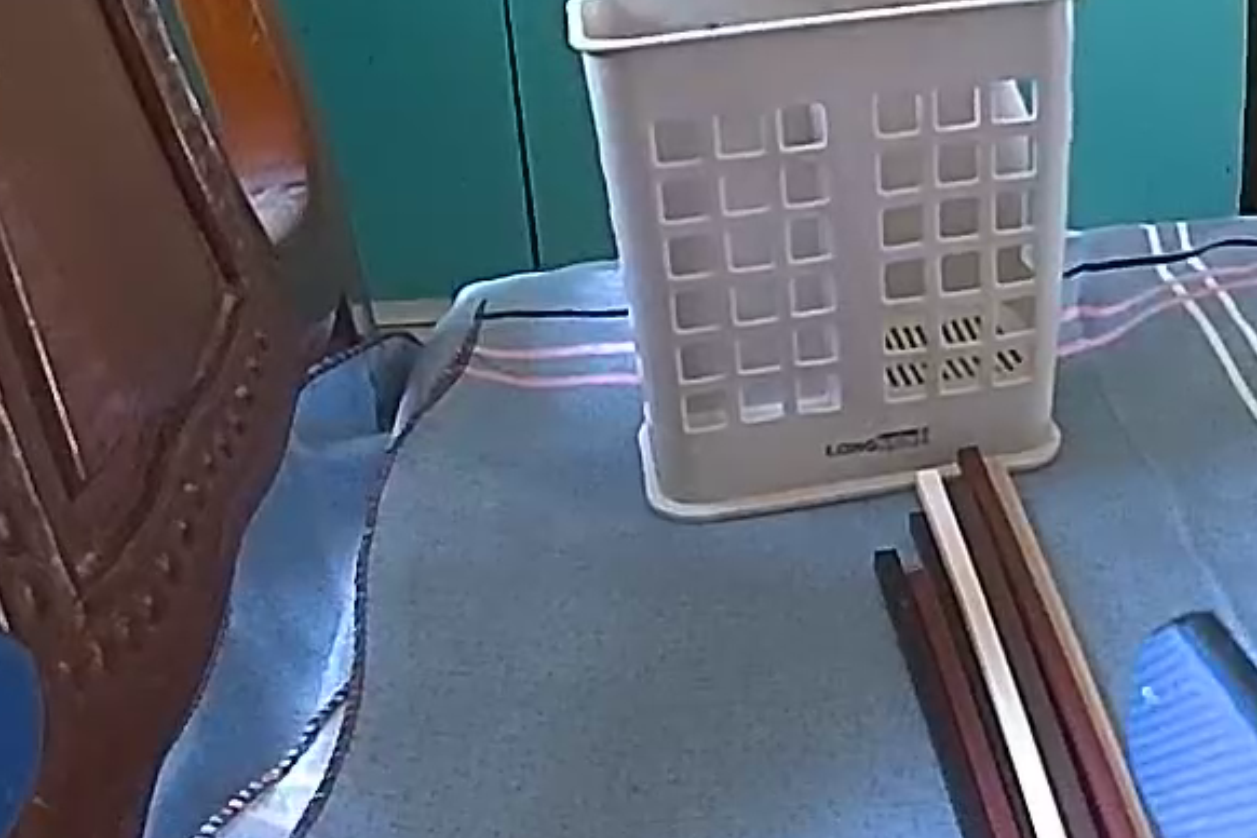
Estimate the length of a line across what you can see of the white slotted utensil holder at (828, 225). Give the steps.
Real span ≈ 13.7 cm
Opposite edges: (612, 236), (1072, 192)
Span in pixels = √((1072 - 612)² + (236 - 192)²) = 462 px
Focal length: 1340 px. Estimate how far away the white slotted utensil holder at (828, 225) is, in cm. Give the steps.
Distance from the camera = focal length · real span / span in pixels = 1340 · 13.7 / 462 = 39.7 cm
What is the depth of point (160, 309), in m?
0.32
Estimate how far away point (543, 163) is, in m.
1.52
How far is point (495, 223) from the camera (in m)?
1.56
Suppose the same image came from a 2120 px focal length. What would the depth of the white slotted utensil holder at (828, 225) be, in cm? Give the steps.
Distance from the camera = focal length · real span / span in pixels = 2120 · 13.7 / 462 = 62.9 cm
